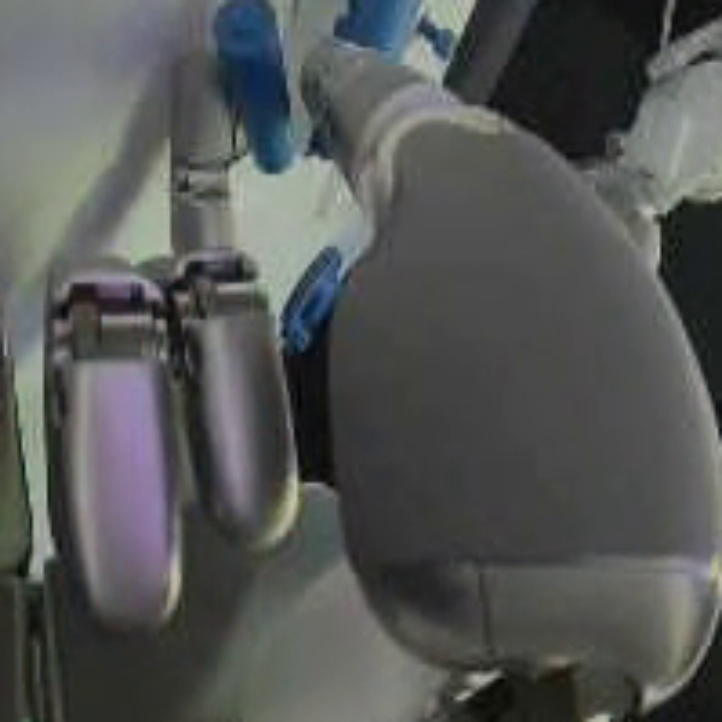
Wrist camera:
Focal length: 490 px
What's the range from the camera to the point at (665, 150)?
approx. 0.337 m

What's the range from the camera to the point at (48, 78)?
approx. 0.076 m

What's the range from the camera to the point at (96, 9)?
approx. 0.076 m

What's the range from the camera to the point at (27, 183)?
approx. 0.087 m

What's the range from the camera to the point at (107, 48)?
approx. 0.084 m

